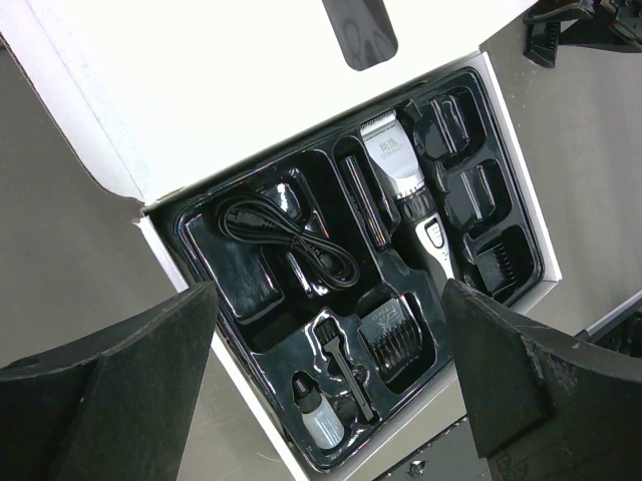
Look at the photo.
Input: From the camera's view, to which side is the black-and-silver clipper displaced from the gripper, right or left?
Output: right
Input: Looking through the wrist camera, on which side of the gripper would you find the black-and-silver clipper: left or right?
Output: right
